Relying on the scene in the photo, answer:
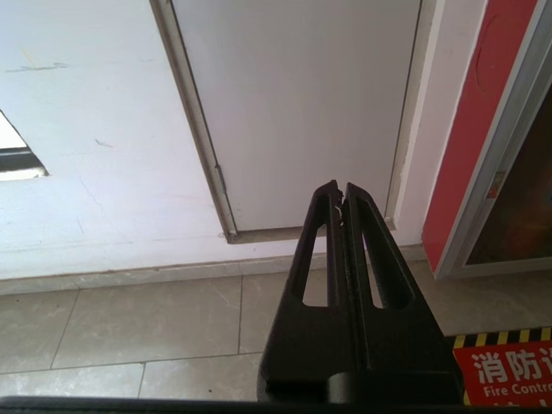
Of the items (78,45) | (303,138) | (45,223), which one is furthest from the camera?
(45,223)

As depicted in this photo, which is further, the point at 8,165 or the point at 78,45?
the point at 8,165

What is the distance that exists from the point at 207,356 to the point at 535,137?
3.598 ft

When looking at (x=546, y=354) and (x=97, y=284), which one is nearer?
(x=546, y=354)

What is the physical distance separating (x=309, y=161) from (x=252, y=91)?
0.866ft

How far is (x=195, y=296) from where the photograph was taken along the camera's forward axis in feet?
4.51

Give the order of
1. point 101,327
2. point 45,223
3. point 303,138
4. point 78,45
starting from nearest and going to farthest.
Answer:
point 78,45 → point 303,138 → point 45,223 → point 101,327

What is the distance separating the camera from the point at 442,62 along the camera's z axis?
0.81 meters

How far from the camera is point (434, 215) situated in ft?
3.61

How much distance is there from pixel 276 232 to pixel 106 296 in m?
0.68

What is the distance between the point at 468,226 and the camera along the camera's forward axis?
0.94 m

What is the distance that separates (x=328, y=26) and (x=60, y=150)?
28.88 inches

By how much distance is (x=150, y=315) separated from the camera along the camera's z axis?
1.35m

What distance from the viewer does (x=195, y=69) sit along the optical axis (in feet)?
2.83

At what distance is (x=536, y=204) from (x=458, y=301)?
47.6cm

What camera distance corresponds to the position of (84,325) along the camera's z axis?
4.480ft

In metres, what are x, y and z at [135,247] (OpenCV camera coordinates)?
(-0.466, 0.136, 1.308)

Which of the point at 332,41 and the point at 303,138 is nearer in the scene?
the point at 332,41

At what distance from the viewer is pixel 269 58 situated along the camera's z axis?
2.758ft

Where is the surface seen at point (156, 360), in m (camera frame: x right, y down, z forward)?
(-0.384, 0.496, 1.244)

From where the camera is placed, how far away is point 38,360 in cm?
130.8

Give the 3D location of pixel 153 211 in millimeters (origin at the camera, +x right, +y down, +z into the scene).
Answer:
(-367, 14, 1175)

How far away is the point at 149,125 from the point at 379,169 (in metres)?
0.63
